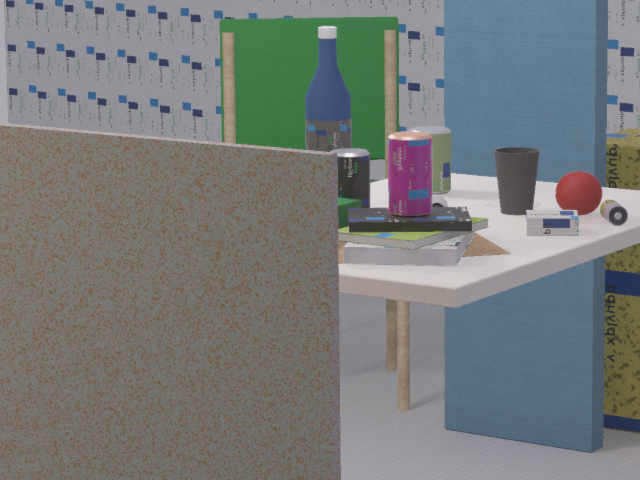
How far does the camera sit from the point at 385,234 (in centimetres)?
348.0

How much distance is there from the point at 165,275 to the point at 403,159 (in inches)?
20.06

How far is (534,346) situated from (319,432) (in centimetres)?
198.9

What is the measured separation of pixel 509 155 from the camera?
12.558 ft

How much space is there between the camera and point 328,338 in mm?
3022

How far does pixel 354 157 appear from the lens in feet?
12.174

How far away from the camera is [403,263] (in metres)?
3.451

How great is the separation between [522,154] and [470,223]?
1.195 ft

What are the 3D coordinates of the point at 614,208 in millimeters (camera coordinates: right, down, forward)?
(466, -50, 3741)

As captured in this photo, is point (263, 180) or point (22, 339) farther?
point (22, 339)

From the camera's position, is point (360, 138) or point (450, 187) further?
point (360, 138)

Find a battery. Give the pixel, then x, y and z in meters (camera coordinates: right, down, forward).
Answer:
(613,212), at (0.465, -0.044, 3.742)

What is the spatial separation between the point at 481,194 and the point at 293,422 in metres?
1.078

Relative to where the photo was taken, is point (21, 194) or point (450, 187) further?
point (450, 187)

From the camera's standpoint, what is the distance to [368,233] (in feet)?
11.448

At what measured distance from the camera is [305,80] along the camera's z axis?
5.562 meters

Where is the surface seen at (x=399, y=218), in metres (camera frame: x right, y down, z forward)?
(0.118, -0.032, 3.522)

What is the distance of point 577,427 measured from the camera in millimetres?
4963

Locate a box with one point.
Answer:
[552, 223]
